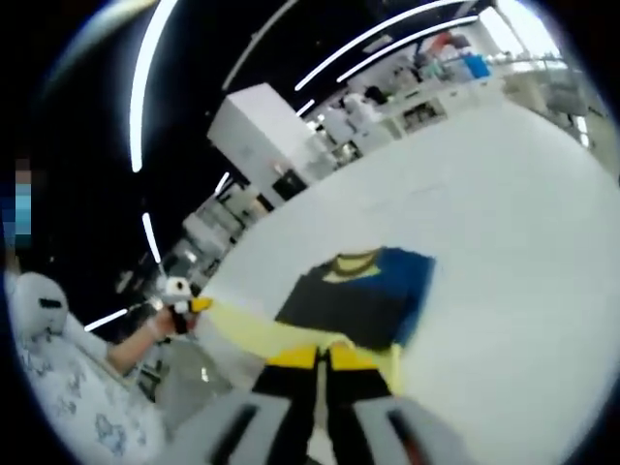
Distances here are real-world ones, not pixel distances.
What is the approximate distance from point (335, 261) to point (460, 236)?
294 millimetres

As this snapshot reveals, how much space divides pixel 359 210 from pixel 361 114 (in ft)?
6.682

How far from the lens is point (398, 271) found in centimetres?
33.0

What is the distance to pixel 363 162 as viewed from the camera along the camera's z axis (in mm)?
1007

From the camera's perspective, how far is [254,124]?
2436mm

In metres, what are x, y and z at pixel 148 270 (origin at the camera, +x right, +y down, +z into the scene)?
(-4.877, 0.581, 4.292)

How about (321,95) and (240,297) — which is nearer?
(240,297)

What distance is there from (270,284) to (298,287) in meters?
0.200

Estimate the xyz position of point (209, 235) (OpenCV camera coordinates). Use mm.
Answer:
(-3403, -454, 5677)

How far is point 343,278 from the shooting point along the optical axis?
42.9 centimetres

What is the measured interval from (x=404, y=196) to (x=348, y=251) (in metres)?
0.216

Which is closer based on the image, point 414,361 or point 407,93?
point 414,361

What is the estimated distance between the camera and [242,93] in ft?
7.688

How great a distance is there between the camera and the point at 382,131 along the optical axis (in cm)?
199.3

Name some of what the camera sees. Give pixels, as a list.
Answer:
- yellow hem [254, 331]
- table [504, 252]

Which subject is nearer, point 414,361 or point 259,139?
point 414,361

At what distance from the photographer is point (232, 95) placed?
2.224 metres

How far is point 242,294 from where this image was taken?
2.605 feet
